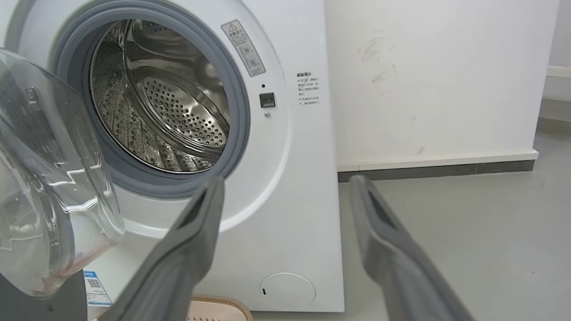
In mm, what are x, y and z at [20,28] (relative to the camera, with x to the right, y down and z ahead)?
(-417, -209, 484)

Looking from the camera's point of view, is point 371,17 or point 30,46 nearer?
point 30,46

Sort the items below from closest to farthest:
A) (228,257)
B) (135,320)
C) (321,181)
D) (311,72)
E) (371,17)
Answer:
(135,320) < (311,72) < (321,181) < (228,257) < (371,17)

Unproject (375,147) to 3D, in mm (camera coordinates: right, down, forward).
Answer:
(311, -45, 1119)

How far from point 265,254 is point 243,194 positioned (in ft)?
0.430

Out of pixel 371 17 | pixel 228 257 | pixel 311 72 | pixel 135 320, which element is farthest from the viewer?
pixel 371 17

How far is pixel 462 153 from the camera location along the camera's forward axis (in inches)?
43.04

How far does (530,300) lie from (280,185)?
0.599 m

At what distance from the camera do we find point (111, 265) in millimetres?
667

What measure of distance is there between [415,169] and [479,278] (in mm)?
473

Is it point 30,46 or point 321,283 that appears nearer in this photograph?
point 30,46

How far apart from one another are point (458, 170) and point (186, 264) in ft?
3.993

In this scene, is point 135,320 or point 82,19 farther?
point 82,19

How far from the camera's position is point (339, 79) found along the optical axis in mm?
1030

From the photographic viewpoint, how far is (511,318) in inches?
24.63

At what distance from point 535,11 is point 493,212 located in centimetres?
58.1

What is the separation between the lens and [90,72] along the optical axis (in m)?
0.582

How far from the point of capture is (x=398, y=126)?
1.078m

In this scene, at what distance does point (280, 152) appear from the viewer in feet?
1.708

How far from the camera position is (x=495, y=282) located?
71.0 centimetres

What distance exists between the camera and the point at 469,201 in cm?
99.1

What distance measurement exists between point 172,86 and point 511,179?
1122mm

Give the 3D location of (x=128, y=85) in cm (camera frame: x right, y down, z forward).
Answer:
(-44.7, -21.2, 89.4)
